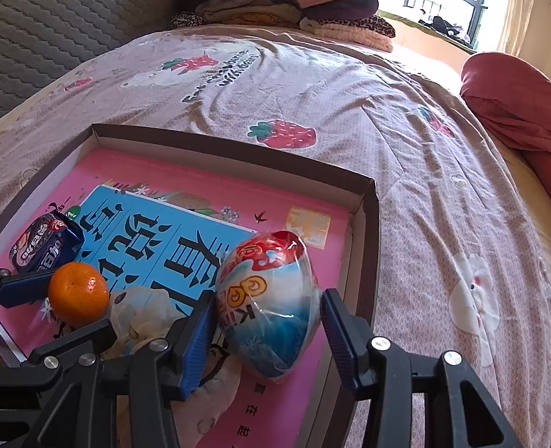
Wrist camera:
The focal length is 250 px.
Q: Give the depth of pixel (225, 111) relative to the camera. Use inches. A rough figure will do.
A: Roughly 11 inches.
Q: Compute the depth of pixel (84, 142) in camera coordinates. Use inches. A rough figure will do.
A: Roughly 8 inches from the viewpoint.
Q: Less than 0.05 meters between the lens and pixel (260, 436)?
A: No.
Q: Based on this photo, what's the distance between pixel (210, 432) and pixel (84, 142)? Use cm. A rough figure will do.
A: That's roughly 29 centimeters.
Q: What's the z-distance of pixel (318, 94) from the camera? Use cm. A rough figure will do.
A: 33 centimeters or so.
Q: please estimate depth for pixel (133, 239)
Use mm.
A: About 162 millimeters from the camera.
